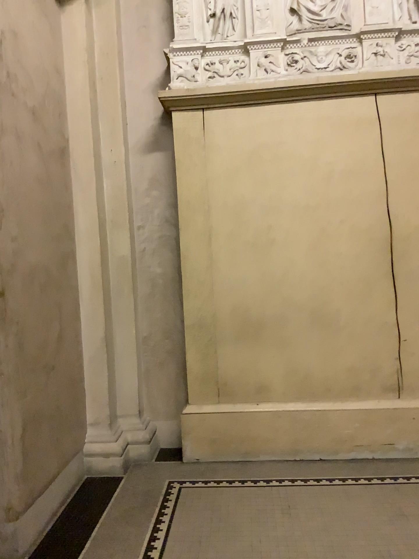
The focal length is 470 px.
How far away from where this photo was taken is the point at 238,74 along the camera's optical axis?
3338 millimetres

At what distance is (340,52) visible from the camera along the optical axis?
328 centimetres

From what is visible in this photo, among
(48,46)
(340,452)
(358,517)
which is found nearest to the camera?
(358,517)

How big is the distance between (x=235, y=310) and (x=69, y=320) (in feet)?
3.79

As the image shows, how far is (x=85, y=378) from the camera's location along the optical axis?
3.29 metres

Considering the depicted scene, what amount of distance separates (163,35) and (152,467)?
3259 millimetres

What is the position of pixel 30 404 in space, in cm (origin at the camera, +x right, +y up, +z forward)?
(-95, -70, 248)

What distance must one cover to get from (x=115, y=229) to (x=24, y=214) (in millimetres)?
1006

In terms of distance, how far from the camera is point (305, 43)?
333cm

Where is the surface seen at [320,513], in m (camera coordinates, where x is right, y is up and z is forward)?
(0.63, -1.33, 2.59)

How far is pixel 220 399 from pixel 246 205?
143 centimetres

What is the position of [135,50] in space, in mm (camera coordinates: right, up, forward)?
(-557, 1696, 3535)

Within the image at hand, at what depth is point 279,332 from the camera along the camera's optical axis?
3350 millimetres

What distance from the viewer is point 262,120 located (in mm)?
3311

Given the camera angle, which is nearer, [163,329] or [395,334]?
[395,334]

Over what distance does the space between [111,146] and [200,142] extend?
67cm

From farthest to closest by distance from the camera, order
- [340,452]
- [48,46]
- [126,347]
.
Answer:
[126,347] → [340,452] → [48,46]

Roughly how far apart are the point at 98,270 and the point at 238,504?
1810mm

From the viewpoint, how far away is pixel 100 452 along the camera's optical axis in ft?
10.6

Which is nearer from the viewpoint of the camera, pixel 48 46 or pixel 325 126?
pixel 48 46

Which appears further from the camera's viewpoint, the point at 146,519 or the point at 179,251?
the point at 179,251

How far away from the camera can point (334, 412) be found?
3293 millimetres

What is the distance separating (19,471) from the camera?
238 centimetres
